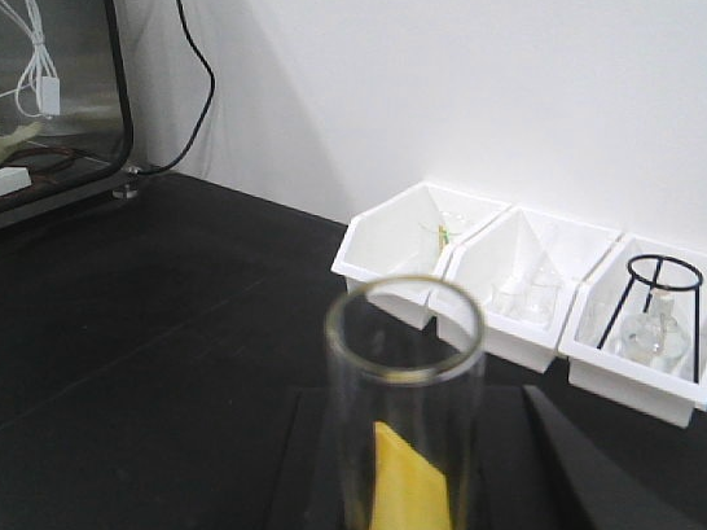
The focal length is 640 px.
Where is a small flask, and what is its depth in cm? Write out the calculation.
Pixel: (654, 338)
Endpoints: (635, 314), (679, 358)
Apparent size = √((679 − 635)² + (358 − 314)²) = 62 px
Real size ≈ 7.2 cm
Distance from the camera = focal length × real size ÷ apparent size = 640 × 7.2 ÷ 62 = 74.3 cm
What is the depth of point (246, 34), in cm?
108.5
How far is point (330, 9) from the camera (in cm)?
97.8
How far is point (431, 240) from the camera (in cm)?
99.6
